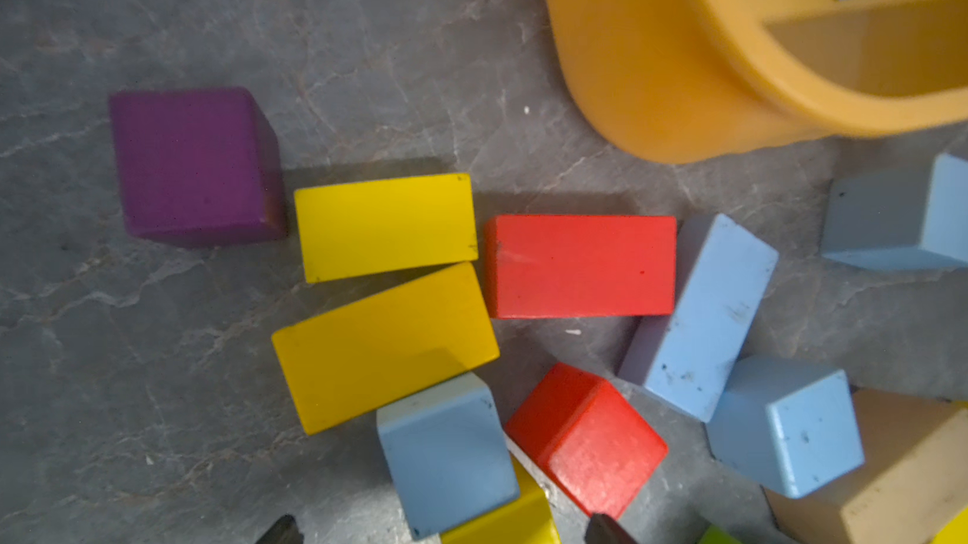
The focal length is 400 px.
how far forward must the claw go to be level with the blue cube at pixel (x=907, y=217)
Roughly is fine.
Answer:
About 7 cm, forward only.
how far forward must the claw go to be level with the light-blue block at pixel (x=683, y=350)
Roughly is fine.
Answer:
About 4 cm, forward only.
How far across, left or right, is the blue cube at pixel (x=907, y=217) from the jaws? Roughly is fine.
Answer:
For the blue cube at pixel (x=907, y=217): 15 cm to the right.
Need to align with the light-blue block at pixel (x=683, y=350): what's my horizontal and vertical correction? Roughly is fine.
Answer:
Move 8 cm to the right and 2 cm up to align with the light-blue block at pixel (x=683, y=350).
